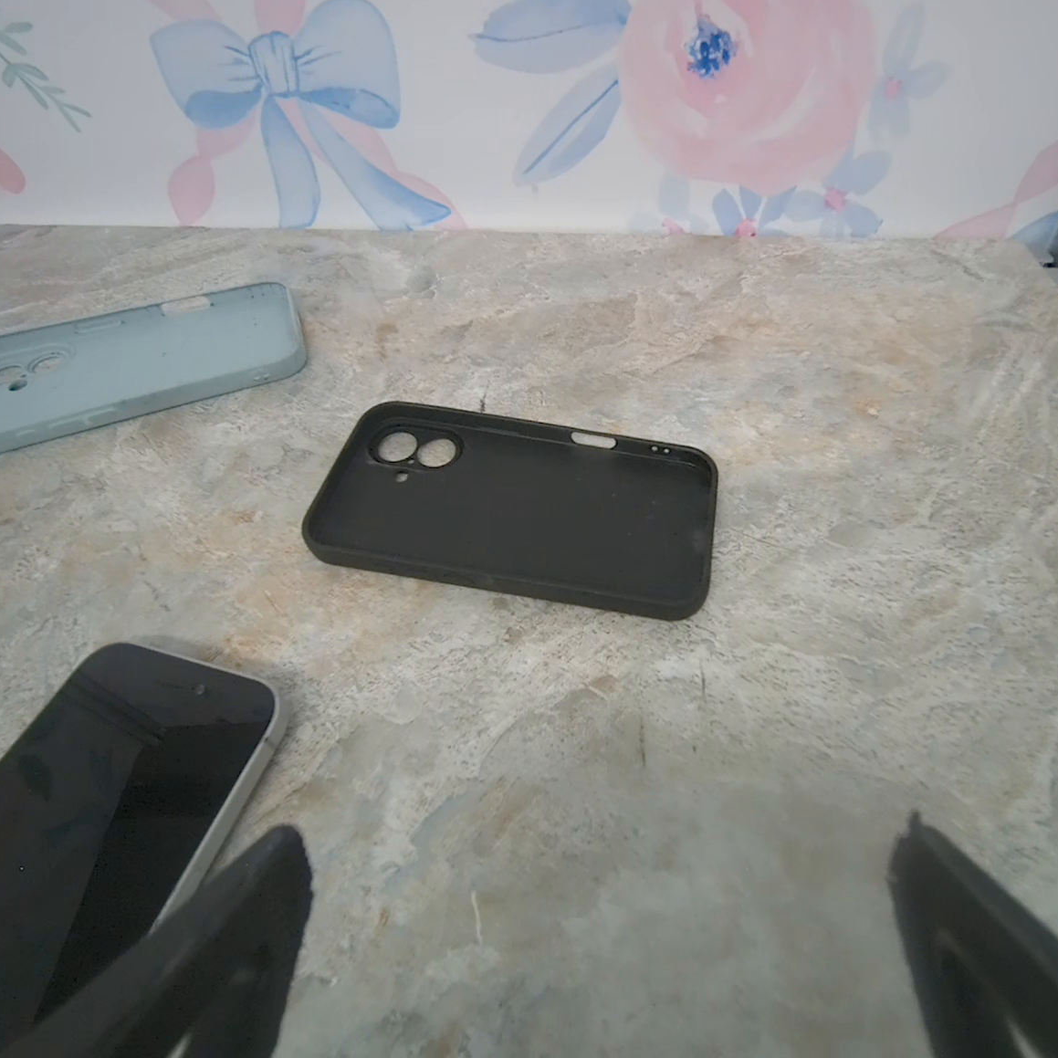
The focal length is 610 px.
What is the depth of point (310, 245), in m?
0.379
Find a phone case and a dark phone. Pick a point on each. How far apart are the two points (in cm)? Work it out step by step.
Phone case: pixel (553, 512), depth ≈ 23.6 cm
Dark phone: pixel (85, 839), depth ≈ 16.1 cm
Offset in the image plane ≈ 14.1 cm
Depth offset = 23.6 - 16.1 = 7.5 cm
Distance = sqrt(offset in the image plane^2 + depth offset^2) = sqrt(14.1^2 + 7.5^2) = 16.0 cm
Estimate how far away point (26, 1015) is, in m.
0.138
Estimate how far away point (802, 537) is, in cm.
23.6
